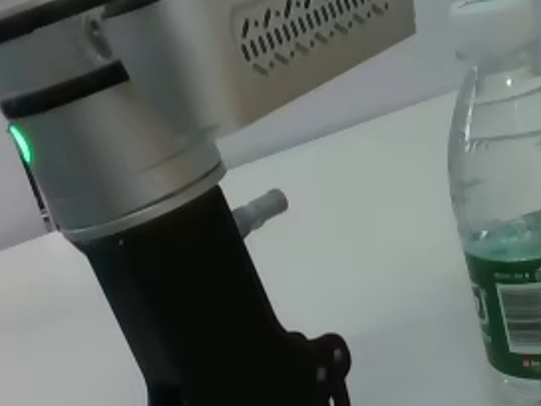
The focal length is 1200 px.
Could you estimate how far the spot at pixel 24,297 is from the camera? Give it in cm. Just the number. 79.1
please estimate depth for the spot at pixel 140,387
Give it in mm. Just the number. 627
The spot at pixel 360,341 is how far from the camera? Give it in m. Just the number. 0.611
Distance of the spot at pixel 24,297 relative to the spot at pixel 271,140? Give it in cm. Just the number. 25.5
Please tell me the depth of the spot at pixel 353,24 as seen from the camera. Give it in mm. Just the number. 357
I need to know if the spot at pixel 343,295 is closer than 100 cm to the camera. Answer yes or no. yes
